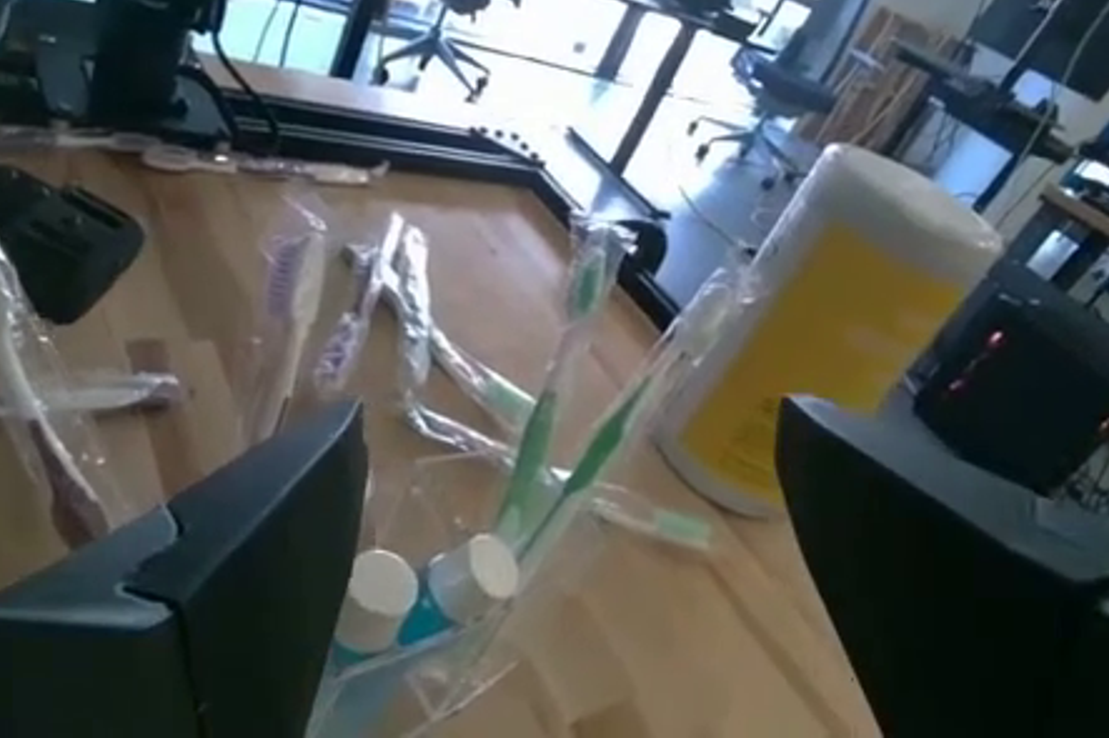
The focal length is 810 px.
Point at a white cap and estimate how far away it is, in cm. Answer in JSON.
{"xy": [384, 586], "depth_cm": 23.9}
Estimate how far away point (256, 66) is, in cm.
73.2
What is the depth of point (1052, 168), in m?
3.384
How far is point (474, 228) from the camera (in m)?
0.677
